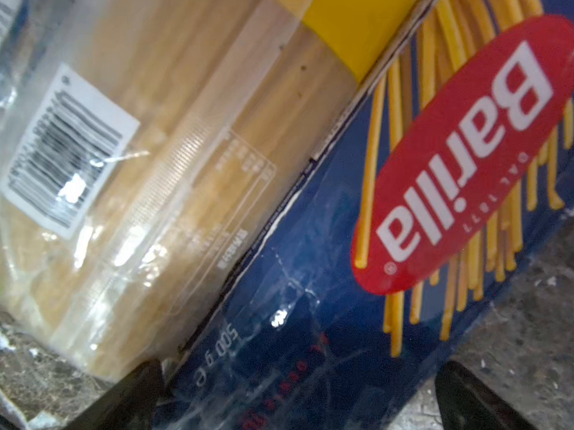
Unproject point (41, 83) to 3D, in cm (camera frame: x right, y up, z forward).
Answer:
(-6.8, 3.4, 7.9)

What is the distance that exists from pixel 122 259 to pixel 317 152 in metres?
0.064

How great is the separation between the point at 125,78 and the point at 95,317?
0.064 metres

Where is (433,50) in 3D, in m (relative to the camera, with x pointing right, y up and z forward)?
(0.040, 0.042, 0.074)

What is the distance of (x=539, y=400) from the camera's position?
10.9 cm

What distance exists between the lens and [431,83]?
0.241 feet

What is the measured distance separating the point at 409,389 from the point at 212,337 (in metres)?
0.064

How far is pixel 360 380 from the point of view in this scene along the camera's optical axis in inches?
3.19

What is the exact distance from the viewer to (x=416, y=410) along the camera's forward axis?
115 millimetres

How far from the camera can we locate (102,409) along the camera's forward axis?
73 mm

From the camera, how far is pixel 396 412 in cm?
8.4

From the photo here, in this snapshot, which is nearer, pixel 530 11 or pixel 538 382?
pixel 530 11

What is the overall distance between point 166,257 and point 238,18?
65 mm

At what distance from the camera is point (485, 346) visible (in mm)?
110

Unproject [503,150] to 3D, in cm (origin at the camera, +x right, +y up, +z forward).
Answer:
(5.9, 1.7, 7.2)

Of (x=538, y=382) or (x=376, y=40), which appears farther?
(x=538, y=382)

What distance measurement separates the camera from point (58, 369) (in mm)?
133

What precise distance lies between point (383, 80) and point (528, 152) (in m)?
0.044

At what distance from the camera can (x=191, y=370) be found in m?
0.091

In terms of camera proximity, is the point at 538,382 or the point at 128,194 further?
the point at 538,382
